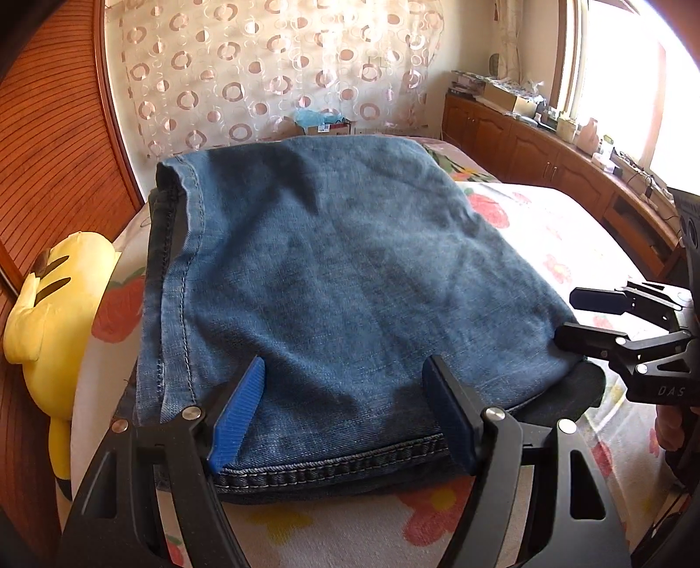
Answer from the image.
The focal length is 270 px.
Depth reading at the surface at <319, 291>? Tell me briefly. About 14.2cm from the camera.
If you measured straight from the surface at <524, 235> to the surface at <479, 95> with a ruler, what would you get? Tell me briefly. Roughly 187.0cm in a straight line.
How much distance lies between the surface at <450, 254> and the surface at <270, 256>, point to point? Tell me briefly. Just about 11.0cm.
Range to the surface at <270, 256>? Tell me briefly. Around 15.2cm.
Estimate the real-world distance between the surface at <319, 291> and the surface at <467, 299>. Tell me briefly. Around 8.2cm, point to point.
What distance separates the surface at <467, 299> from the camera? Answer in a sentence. The surface at <467, 299> sits about 13.9cm away.
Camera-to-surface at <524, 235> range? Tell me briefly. Somewhere near 24.1cm.
